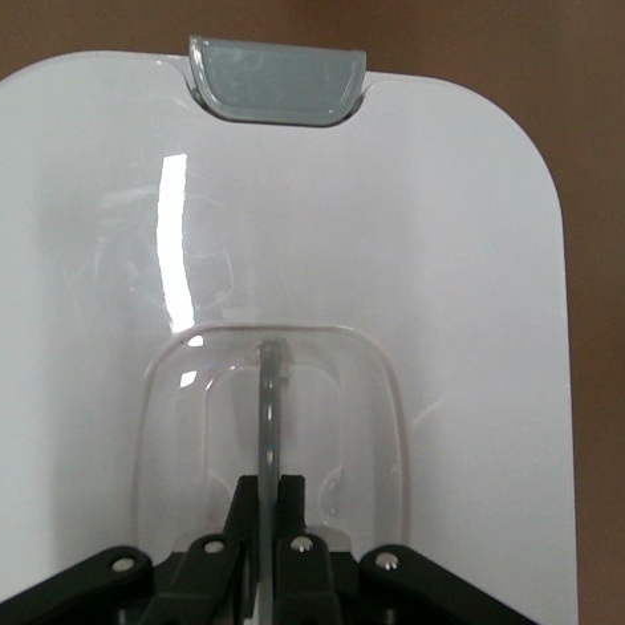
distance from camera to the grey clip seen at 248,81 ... 18.5 cm
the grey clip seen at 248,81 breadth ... 2.8 cm
